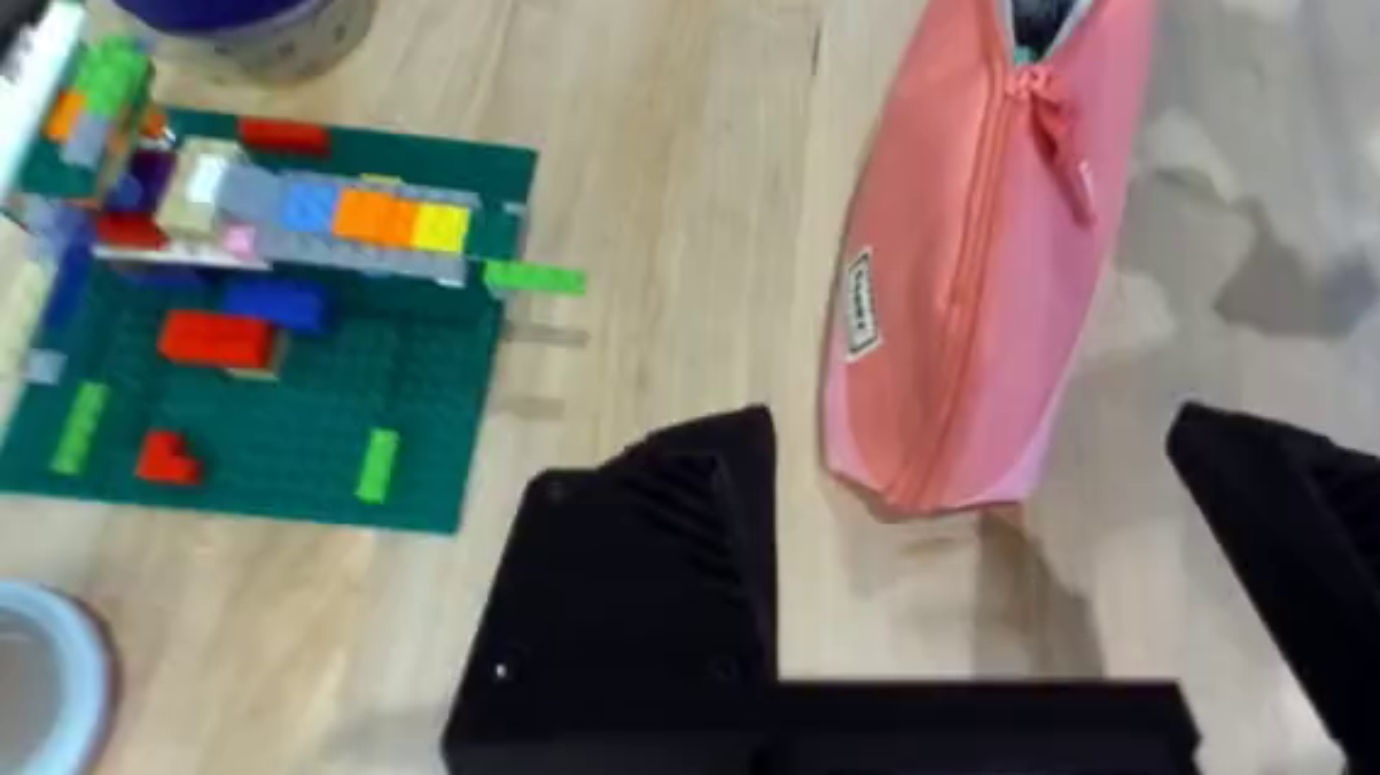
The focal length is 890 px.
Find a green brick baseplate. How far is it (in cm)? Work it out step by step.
Position in the image: (88, 403)
Endpoints: (62, 474), (97, 383)
Size in the image = √((97 - 62)² + (474 - 383)²) = 97 px
True size ≈ 3.2 cm
Depth = focal length × true size / size in the image = 890 × 3.2 / 97 = 29.4 cm
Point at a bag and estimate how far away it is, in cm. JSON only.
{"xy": [988, 198], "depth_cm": 27.1}
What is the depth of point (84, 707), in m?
0.268
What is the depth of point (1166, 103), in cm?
40.6
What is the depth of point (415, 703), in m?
0.287
